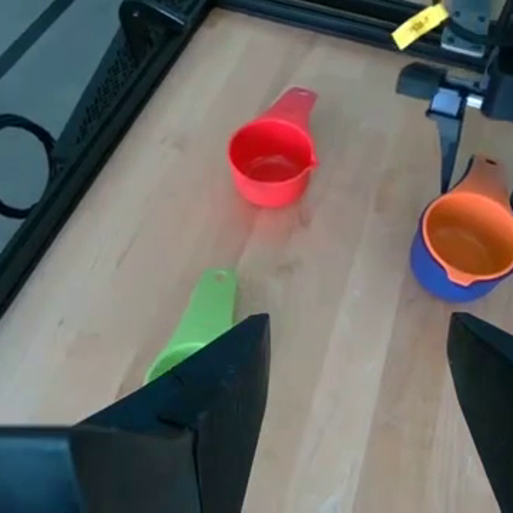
<question>How far ahead along the tool axis is the red cup from the TCP? Use a full sentence.</question>
<answer>The along-axis distance from the fingertips to the red cup works out to 0.349 meters.</answer>
<question>Tell me the sideways distance I'd have to cover to line up with the red cup. Use a full sentence.</question>
<answer>With respect to the gripper tips, the lateral displacement of the red cup is 0.059 meters to the left.</answer>
